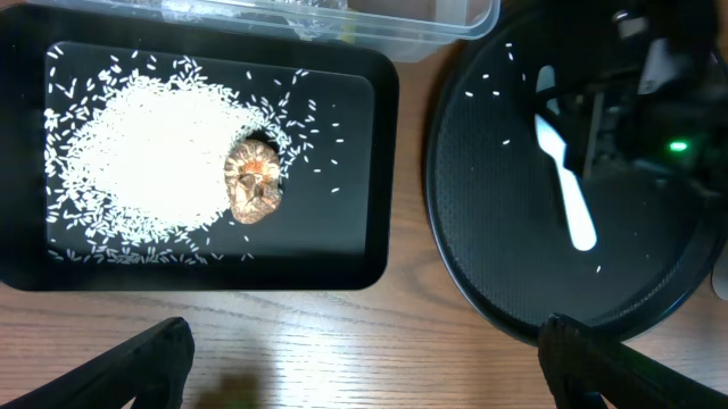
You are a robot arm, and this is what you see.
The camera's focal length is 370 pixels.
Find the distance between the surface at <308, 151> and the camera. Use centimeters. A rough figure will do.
31
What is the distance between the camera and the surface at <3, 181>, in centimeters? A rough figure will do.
25
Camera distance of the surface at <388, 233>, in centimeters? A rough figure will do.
31
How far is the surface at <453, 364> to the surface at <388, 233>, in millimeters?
157
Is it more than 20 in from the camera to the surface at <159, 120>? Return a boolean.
False
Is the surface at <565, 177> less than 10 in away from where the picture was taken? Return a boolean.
False
